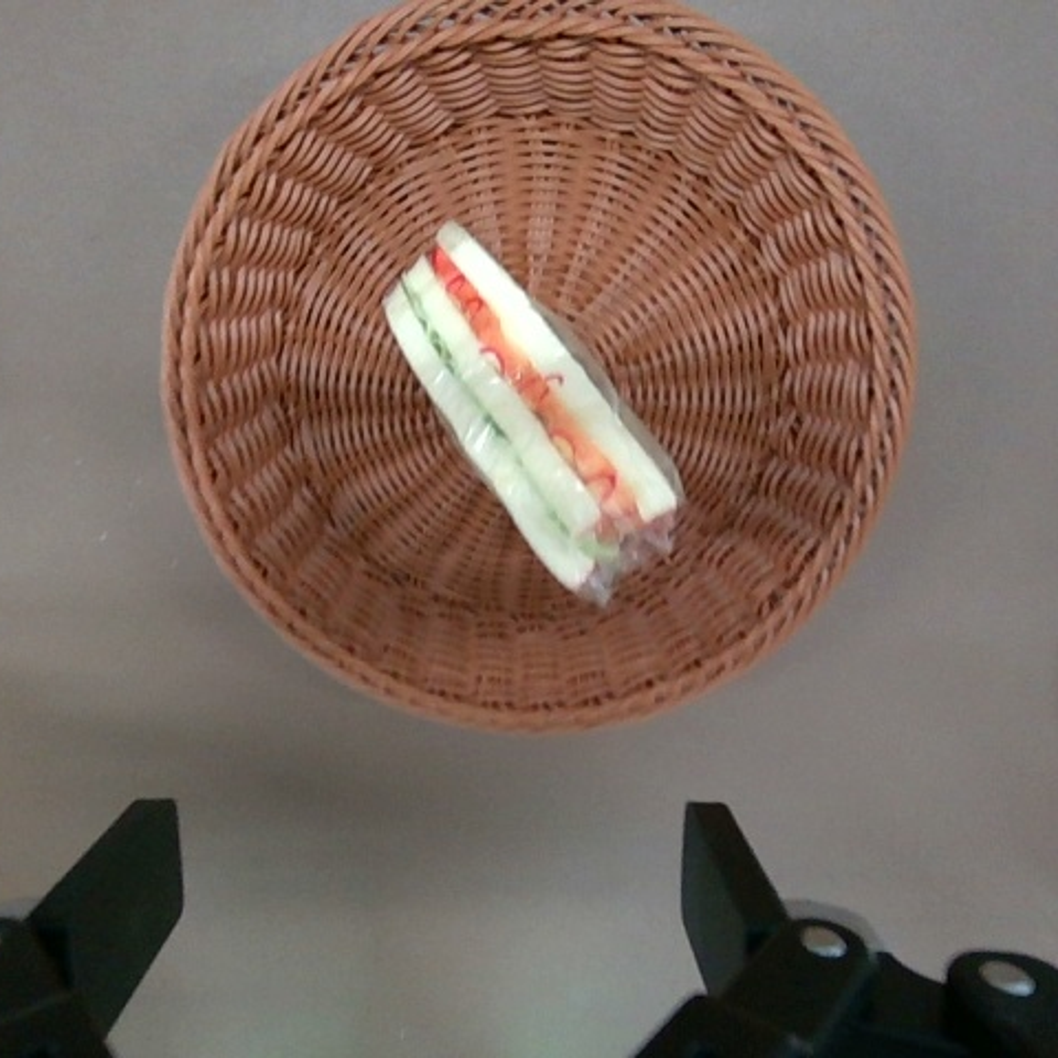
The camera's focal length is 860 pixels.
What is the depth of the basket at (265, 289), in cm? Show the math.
Physical span ≈ 28.7 cm
Edge pixels: (162, 364), (911, 364)
Span in pixels = 911 - 162 = 749 px
Distance from the camera = focal length · physical span / span in pixels = 860 · 28.7 / 749 = 33.0 cm
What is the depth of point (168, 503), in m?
0.411
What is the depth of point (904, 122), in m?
0.344
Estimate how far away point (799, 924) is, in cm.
10.8
